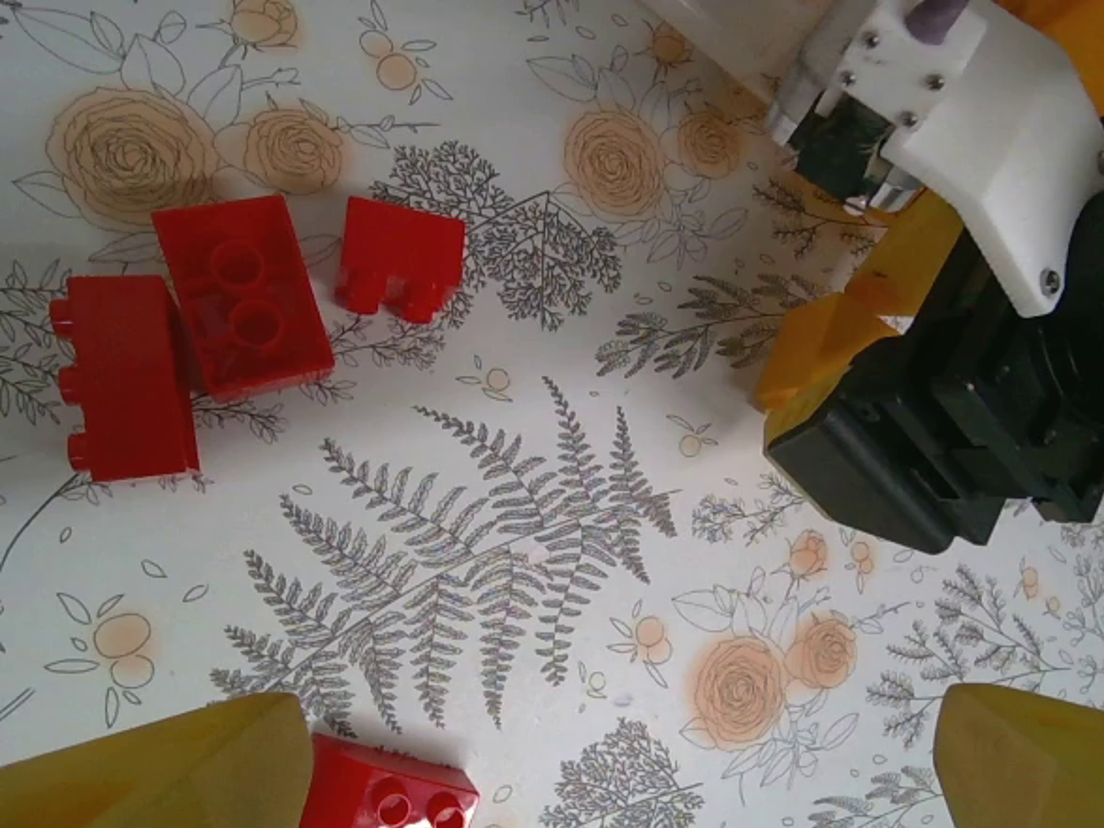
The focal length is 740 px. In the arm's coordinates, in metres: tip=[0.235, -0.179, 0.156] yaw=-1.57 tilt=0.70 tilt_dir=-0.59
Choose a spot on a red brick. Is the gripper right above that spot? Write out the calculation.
Red brick: at (386, 813)
Where the gripper would land: (423, 617)
Gap right in the image ~ -0.013 m
Gap up in the image ~ -0.050 m
Image right, in the arm's axes = (cos(yaw), sin(yaw)) = (cos(-1.57), sin(-1.57)) = (0.001, -1.000)
Image up, in the arm's axes = (-sin(yaw), cos(yaw)) = (1.000, 0.001)
Move = gap right * image right + gap up * image up = -0.013 * (0.001, -1.000) + (-0.050) * (1.000, 0.001) = (-0.050, 0.013) m
Target = tip + move = (0.235, -0.179) + (-0.050, 0.013) = (0.185, -0.166) m
Distance to move = sqrt((-0.050)**2 + 0.013**2) = 0.052 m
Lined up (within 0.02 m)? 0.052 >= 0.02, so no
